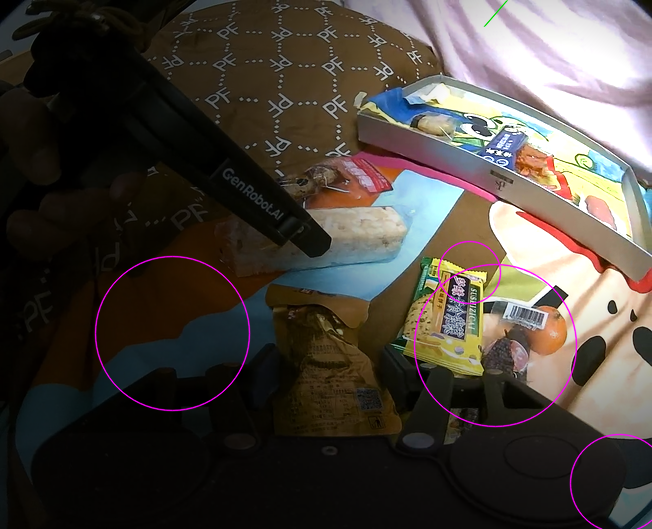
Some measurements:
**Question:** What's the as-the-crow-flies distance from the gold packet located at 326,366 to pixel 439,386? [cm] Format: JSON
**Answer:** {"answer_cm": 5.5}

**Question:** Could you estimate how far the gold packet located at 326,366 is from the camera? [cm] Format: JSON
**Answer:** {"answer_cm": 12.5}

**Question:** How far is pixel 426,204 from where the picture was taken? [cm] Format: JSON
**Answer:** {"answer_cm": 25.2}

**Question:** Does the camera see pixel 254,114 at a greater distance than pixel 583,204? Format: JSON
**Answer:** {"answer": true}

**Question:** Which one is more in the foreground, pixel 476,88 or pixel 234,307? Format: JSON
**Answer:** {"answer": "pixel 234,307"}

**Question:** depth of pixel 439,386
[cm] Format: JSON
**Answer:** {"answer_cm": 8.1}

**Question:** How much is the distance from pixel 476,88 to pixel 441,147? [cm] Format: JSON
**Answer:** {"answer_cm": 24.9}

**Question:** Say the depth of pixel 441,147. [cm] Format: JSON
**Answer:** {"answer_cm": 25.2}

